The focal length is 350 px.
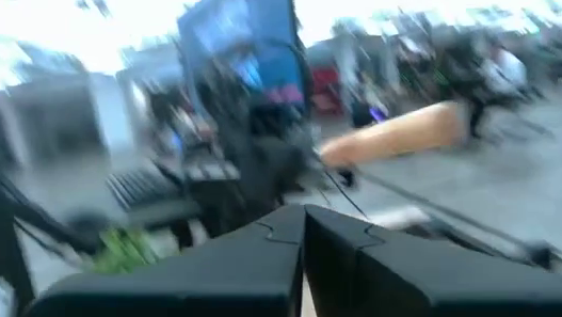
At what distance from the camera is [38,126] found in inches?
133.28

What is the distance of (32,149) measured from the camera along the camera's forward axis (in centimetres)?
339.7

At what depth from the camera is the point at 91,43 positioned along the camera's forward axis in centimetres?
334.6

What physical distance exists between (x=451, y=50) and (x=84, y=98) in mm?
4263

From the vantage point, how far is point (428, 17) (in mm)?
4210

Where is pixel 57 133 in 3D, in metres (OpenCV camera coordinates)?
(-2.296, -0.252, 3.453)

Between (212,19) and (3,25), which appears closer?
(212,19)

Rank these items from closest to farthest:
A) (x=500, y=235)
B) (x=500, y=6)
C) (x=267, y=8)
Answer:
(x=267, y=8), (x=500, y=235), (x=500, y=6)

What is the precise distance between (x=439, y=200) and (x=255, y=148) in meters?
3.340

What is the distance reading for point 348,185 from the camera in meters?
0.413

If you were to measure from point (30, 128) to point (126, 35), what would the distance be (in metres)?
1.338

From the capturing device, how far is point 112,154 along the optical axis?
141.00 inches

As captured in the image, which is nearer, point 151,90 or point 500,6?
point 151,90

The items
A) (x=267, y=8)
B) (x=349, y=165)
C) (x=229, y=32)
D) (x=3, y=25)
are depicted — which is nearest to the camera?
(x=349, y=165)

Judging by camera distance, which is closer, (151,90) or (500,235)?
(500,235)

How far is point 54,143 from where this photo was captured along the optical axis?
3455mm

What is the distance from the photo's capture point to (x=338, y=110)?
14.240 ft

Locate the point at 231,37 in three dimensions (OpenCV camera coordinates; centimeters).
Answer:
(-14.6, -35.8, 102.6)

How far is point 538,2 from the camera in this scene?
4258mm

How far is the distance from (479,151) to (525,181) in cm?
119.1

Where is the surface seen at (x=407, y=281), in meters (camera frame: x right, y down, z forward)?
(0.018, 0.018, 0.050)

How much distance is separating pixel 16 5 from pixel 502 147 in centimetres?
555.3

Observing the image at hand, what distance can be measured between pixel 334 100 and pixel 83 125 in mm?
2840
